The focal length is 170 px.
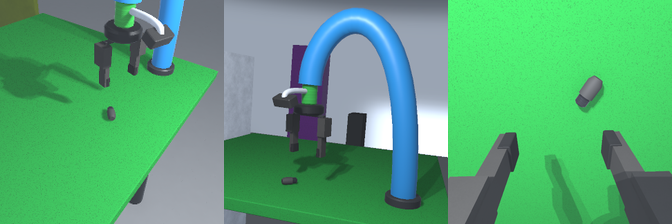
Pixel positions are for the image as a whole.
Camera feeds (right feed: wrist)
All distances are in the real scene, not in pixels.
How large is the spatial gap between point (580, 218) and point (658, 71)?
0.996 feet

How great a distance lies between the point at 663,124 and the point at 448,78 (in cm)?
30.5

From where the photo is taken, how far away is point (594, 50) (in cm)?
20.9

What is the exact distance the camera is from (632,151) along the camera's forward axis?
0.273m

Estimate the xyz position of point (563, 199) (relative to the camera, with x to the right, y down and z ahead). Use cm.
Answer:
(0.7, 16.2, 32.0)

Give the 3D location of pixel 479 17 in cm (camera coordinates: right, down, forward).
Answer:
(-9.1, -10.6, 19.6)

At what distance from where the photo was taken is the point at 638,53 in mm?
210

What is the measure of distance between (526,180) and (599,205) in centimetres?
14.7

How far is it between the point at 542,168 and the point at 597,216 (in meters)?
0.159

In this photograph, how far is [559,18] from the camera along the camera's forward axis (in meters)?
0.195

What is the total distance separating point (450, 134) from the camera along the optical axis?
0.262 metres

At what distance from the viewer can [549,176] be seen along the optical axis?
29.6cm

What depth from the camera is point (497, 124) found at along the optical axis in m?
0.254

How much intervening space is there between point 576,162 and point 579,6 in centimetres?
22.1

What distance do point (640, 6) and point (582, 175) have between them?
254 mm

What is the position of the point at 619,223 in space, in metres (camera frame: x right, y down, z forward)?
(0.121, 0.226, 0.349)

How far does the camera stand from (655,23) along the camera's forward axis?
0.644ft

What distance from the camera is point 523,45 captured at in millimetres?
207
